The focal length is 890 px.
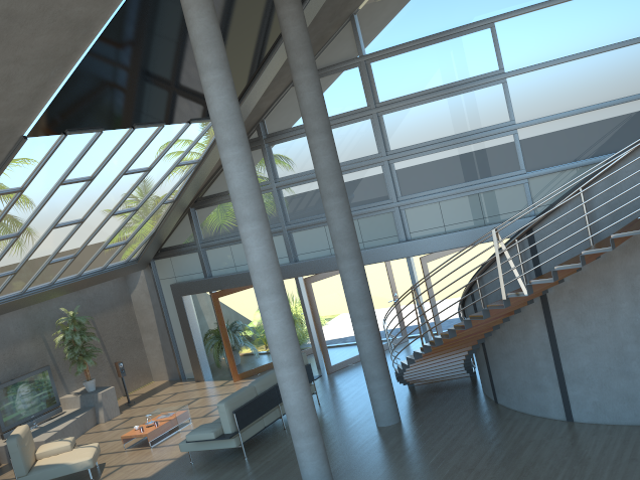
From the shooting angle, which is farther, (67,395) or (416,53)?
(67,395)

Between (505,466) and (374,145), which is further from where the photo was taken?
(374,145)

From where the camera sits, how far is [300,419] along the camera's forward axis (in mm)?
10986

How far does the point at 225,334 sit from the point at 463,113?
694cm

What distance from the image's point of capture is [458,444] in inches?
453

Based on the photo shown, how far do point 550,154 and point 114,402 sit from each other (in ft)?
33.0

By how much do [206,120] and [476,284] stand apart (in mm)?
5983

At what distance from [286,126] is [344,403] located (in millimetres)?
5723

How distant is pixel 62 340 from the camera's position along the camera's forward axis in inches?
725

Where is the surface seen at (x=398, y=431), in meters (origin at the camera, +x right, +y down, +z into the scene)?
(1.14, 2.75, 12.70)

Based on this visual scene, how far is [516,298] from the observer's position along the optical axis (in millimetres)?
10160

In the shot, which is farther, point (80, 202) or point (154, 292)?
point (154, 292)

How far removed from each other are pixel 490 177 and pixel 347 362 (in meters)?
4.77

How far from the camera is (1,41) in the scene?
398 inches

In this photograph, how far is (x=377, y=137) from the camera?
16.7 meters

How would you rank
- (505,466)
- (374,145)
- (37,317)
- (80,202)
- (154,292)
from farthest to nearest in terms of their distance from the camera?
(154,292), (37,317), (374,145), (80,202), (505,466)

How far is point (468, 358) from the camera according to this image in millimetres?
13343

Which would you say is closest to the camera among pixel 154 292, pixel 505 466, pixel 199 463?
pixel 505 466

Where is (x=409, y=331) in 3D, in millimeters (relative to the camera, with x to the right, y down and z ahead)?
(1987, 2043, 19765)

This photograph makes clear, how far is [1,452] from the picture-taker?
16.7 metres

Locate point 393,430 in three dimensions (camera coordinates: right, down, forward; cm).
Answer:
(107, 276, 1281)

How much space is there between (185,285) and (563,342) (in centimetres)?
1043

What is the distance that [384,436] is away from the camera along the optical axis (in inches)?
497
